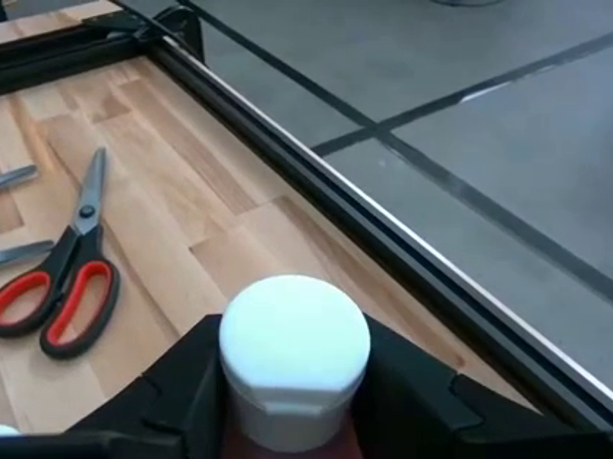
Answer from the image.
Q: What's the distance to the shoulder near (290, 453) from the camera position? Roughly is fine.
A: About 9 cm.
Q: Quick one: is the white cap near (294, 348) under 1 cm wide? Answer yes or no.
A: No
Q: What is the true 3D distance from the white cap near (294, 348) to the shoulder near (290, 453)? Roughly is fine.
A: About 2 cm.
